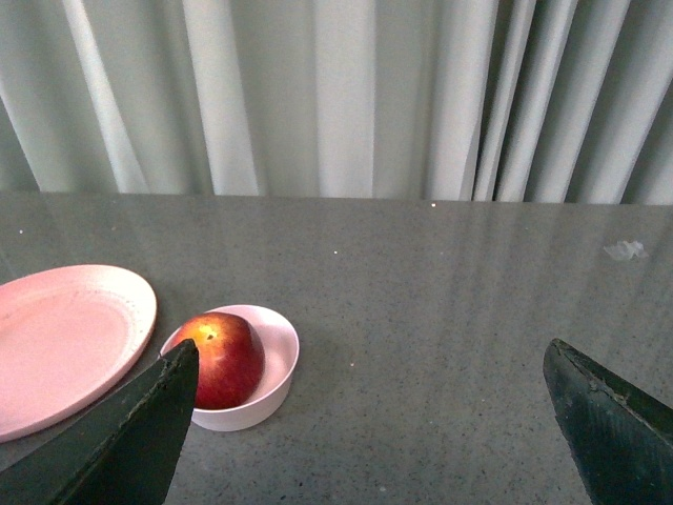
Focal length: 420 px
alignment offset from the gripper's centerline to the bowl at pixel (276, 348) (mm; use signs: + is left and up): (67, -208)
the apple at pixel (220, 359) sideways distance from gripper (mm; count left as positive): 101
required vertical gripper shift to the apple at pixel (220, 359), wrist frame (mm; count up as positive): -165
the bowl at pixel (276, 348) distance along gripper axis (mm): 228
